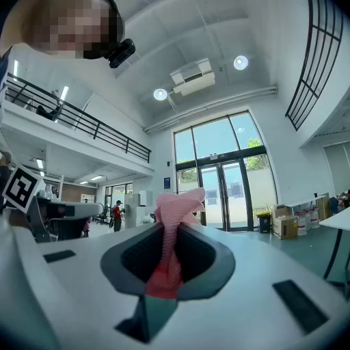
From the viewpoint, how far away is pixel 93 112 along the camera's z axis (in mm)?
2473

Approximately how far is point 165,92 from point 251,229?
5528mm

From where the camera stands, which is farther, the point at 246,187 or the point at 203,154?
the point at 203,154

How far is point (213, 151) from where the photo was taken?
12.402 ft

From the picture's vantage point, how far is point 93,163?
3076mm

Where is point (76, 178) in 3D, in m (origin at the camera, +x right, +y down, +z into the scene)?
(-5.526, 0.260, 4.370)

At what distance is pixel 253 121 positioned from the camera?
3193 mm

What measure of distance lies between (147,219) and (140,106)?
515.2 cm

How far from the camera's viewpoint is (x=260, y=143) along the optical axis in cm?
300.9

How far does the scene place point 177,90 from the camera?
126.58 inches

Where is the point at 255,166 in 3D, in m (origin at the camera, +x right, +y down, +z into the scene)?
(2.759, -0.271, 2.978)

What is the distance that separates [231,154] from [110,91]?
5.235 metres

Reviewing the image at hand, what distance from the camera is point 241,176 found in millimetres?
3162

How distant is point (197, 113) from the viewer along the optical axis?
4040 mm

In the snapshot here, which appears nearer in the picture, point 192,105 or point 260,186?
point 260,186

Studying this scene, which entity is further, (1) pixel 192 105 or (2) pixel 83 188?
(2) pixel 83 188

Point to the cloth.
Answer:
(172, 235)

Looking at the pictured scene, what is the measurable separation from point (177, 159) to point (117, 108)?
3375mm
